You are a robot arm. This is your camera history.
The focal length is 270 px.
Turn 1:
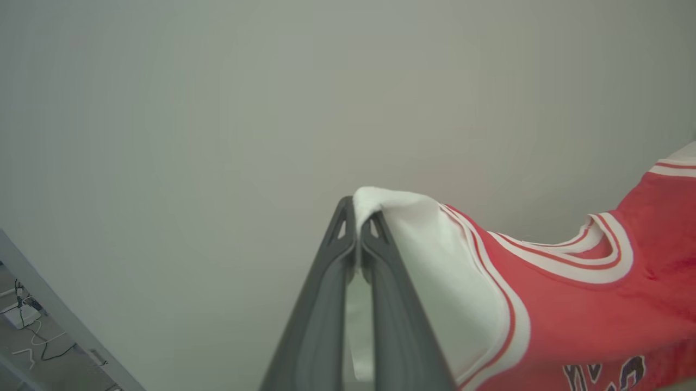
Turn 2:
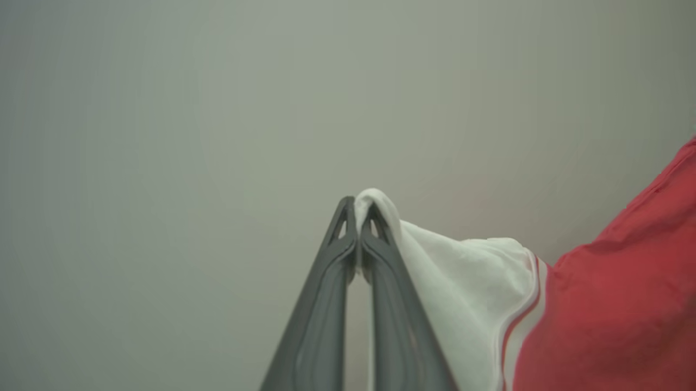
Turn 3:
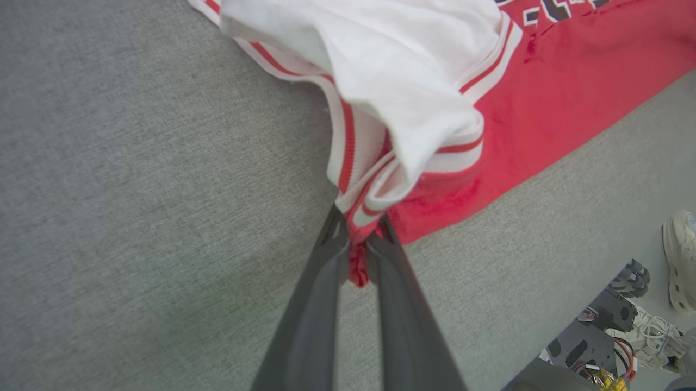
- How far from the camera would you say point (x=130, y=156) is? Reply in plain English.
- Depth: 108 millimetres.
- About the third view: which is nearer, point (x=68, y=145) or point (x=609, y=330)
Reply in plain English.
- That would be point (x=68, y=145).
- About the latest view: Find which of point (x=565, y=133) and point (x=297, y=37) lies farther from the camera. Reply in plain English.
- It would be point (x=565, y=133).
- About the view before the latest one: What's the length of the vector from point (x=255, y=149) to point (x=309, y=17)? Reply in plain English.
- The distance is about 206 millimetres.
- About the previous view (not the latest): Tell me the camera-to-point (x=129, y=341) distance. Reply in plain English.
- 278 millimetres or so.
